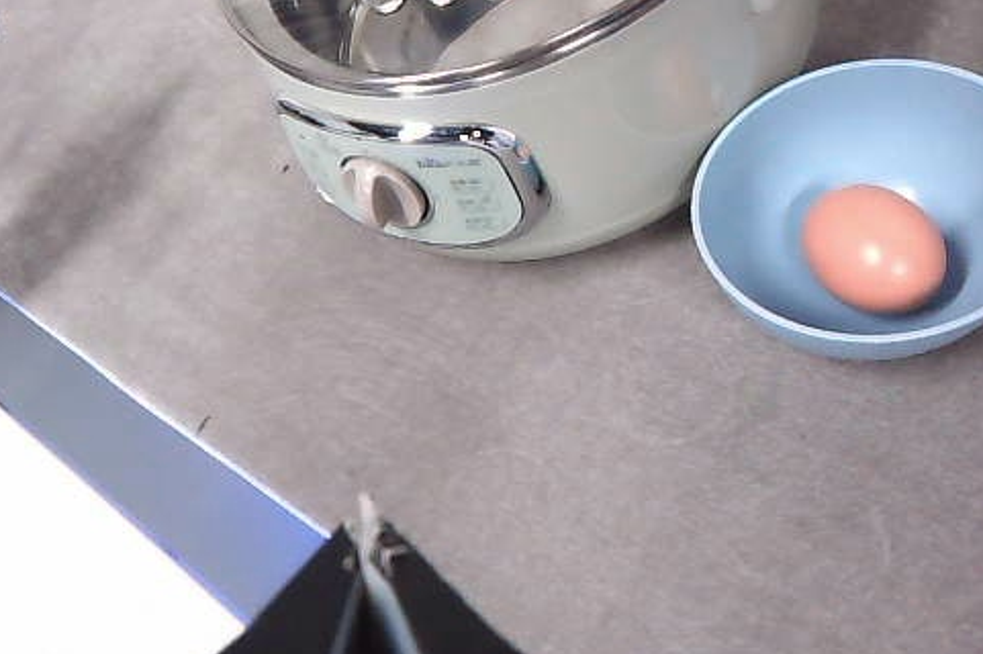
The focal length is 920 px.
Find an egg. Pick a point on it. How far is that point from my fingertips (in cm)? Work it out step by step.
Where the fingertips would meet: at (367, 544), depth ≈ 13.4 cm
Egg: at (877, 246), depth ≈ 34.1 cm
Forward = object depth - fingertip depth = 34.1 - 13.4 = 20.7 cm
Right of the fingertips ≈ 18.8 cm
Down from the fingertips ≈ -7.0 cm
Total distance = sqrt(forward^2 + right^2 + down^2) = sqrt(20.7^2 + 18.8^2 + (-7.0)^2) = 28.8 cm
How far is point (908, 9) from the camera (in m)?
0.415
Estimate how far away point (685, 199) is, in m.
0.390
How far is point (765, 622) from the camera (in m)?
0.332
